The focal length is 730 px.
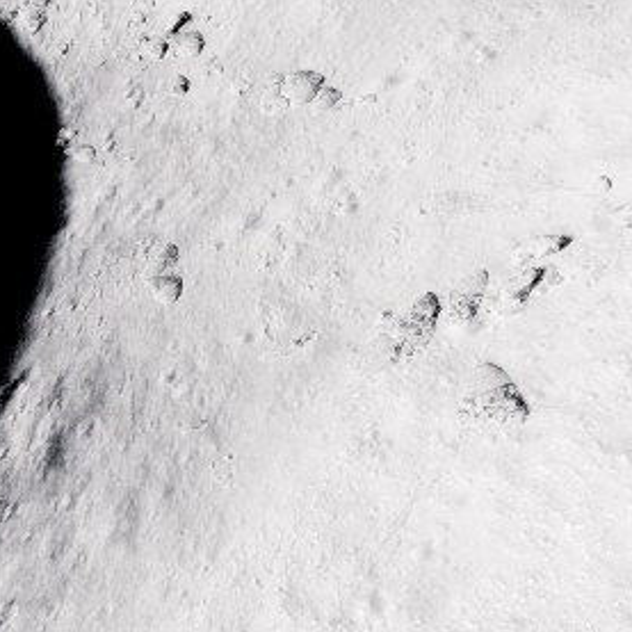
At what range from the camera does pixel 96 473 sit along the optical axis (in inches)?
695

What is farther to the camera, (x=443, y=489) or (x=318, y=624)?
(x=443, y=489)

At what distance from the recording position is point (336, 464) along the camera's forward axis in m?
14.5

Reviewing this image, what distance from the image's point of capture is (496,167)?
2012 centimetres

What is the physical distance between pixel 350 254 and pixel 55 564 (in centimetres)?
1055

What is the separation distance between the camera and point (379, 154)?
955 inches

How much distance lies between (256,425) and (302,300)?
4614 millimetres

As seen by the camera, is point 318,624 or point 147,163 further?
point 147,163

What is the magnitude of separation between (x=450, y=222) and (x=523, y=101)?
18.1 feet

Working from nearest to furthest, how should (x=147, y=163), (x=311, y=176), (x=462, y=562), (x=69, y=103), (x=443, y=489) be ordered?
(x=462, y=562), (x=443, y=489), (x=311, y=176), (x=147, y=163), (x=69, y=103)

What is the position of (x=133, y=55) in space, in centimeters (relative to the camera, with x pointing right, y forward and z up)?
(-965, 3620, 1369)

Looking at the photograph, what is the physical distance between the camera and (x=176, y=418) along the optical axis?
60.2 ft

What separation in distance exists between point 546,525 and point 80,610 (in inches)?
336

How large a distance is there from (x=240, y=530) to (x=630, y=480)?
6854 millimetres

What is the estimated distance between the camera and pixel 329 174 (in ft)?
81.4

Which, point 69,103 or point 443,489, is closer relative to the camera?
point 443,489

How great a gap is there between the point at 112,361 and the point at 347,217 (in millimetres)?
8162

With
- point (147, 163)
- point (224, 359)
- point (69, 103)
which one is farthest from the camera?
point (69, 103)

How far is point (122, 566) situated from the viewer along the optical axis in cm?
1484

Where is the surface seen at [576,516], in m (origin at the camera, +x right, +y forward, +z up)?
(3.44, 10.67, -2.56)

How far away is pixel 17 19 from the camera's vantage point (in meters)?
39.5

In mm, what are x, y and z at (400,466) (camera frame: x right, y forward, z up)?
(1437, 13660, -2516)

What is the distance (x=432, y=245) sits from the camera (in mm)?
19012
